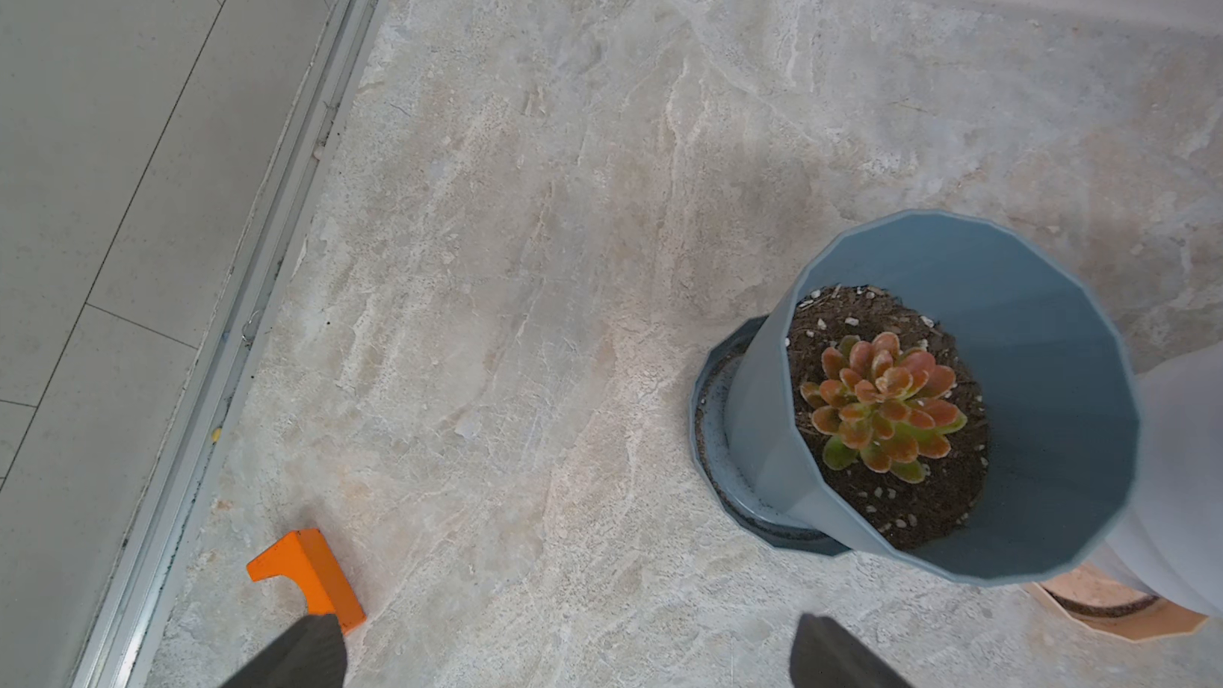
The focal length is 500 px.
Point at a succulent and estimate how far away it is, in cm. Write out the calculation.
Location: (884, 412)
Edges: (840, 470), (921, 349)
Size in the image = sqrt((921 - 840)**2 + (470 - 349)**2) = 146 px
Real size ~ 6.4 cm
Depth = focal length * real size / size in the image = 500 * 6.4 / 146 = 21.9 cm
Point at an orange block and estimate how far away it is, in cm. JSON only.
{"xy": [301, 559], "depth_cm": 26.6}
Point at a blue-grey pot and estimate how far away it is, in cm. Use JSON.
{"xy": [1038, 344], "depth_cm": 22.3}
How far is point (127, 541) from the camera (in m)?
0.334
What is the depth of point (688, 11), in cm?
39.7
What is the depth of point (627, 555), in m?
0.297
